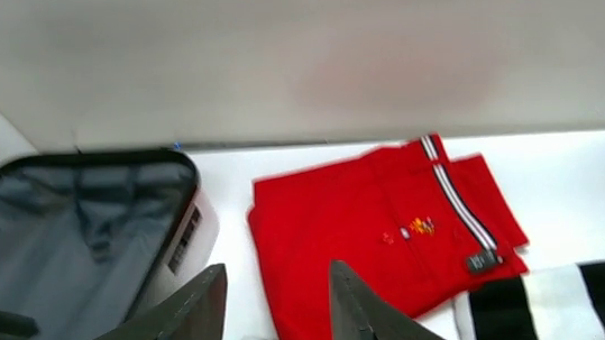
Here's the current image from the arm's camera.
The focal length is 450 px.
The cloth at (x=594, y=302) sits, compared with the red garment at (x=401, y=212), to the right in the photo.
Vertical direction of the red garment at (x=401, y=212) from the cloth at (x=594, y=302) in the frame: up
